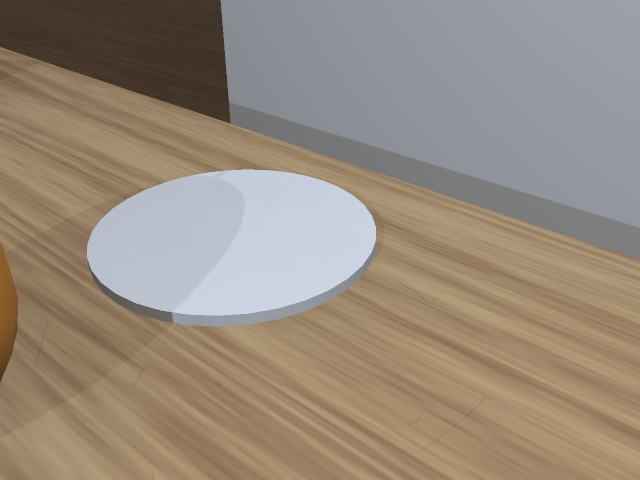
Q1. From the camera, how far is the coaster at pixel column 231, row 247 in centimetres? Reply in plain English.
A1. The z-distance from the camera to the coaster at pixel column 231, row 247 is 22.5 centimetres.

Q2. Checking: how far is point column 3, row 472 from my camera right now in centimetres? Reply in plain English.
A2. In this image, the depth of point column 3, row 472 is roughly 14.9 centimetres.

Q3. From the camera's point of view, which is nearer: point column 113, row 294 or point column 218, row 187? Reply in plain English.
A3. Point column 113, row 294 and point column 218, row 187 differ in depth, and the closer of them is point column 113, row 294.

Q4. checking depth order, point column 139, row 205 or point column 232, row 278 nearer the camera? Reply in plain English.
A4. Of point column 232, row 278 and point column 139, row 205, the one nearer the lens is point column 232, row 278.

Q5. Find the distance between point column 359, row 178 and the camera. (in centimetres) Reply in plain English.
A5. The z-distance from the camera to point column 359, row 178 is 28.0 centimetres.

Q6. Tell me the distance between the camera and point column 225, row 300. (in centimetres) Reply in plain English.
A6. The camera depth at point column 225, row 300 is 19.8 centimetres.

